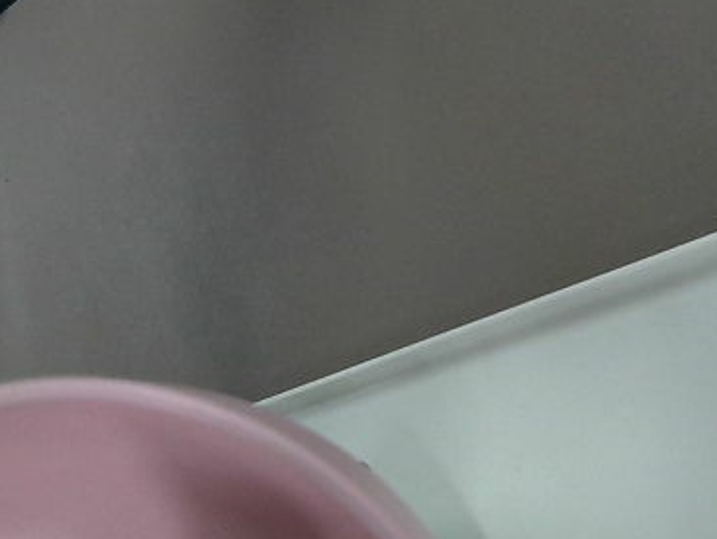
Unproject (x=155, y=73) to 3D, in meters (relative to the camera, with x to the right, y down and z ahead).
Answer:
(-0.102, -0.100, 0.471)

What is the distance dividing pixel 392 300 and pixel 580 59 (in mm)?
121

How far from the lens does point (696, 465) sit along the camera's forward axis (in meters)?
0.29

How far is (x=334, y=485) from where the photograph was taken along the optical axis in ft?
0.64

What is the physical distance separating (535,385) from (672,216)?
0.08 m

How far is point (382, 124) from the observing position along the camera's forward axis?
0.38m

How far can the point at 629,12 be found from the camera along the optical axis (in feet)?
1.06

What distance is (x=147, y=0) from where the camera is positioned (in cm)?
47.9

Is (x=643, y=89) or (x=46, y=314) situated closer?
(x=643, y=89)

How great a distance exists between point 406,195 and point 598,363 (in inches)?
4.25

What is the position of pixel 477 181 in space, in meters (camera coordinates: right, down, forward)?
(0.047, -0.035, 0.355)

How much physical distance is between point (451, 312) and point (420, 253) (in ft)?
0.09

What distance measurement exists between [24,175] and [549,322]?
0.33 m

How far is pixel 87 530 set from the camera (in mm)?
203

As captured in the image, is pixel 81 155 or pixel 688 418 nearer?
pixel 688 418

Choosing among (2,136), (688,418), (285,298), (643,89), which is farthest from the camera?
(2,136)

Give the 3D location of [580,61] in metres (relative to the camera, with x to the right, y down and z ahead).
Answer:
(0.083, -0.078, 0.333)

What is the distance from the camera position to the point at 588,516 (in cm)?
31.5

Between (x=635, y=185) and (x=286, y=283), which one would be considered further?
(x=286, y=283)

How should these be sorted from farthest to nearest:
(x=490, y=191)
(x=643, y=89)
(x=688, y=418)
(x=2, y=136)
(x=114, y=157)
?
(x=2, y=136) → (x=114, y=157) → (x=490, y=191) → (x=643, y=89) → (x=688, y=418)

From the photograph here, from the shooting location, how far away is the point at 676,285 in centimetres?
30.3

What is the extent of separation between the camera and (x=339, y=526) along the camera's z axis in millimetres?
194

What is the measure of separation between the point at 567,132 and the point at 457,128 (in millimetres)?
48
